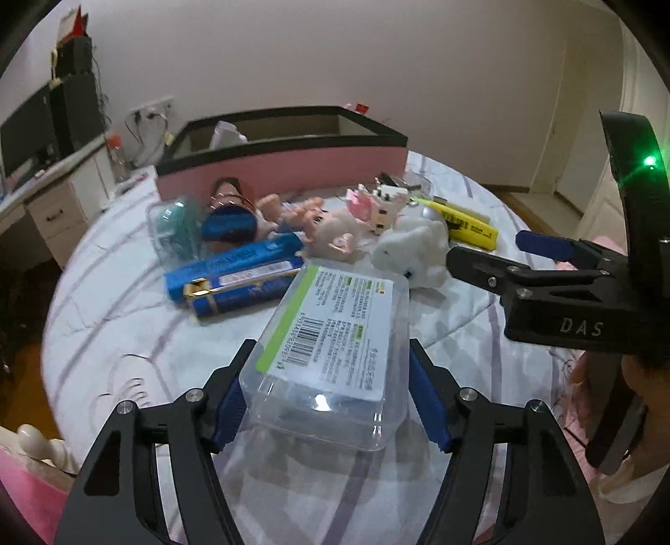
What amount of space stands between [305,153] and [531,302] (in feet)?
0.763

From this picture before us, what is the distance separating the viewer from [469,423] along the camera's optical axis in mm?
56

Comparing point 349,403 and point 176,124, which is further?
point 176,124

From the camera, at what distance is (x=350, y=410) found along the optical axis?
7.7 centimetres

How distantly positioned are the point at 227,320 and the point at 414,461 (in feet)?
0.414

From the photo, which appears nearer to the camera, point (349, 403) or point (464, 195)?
point (349, 403)

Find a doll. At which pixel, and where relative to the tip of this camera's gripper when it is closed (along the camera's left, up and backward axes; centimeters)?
[335, 231], offset (-0.5, 6.4, -3.7)

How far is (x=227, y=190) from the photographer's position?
7.34 inches

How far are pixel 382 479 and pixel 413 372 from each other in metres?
0.053

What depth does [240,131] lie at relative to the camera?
37.7 cm

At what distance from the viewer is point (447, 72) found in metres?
1.199

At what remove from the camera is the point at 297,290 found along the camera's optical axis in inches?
4.65

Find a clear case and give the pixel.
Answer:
[176,231]

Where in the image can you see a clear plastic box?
(335, 352)

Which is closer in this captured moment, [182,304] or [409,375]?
[409,375]

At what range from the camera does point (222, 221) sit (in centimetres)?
17.7

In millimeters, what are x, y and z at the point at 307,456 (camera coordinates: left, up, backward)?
(9, -79, -93)

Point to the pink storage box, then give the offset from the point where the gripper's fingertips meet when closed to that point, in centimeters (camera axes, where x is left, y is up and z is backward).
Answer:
(281, 168), offset (4.7, 14.2, -10.9)

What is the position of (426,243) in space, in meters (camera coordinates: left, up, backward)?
(-0.059, 0.020, -0.148)

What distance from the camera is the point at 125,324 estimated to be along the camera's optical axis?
0.429ft

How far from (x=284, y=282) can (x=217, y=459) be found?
0.351 ft
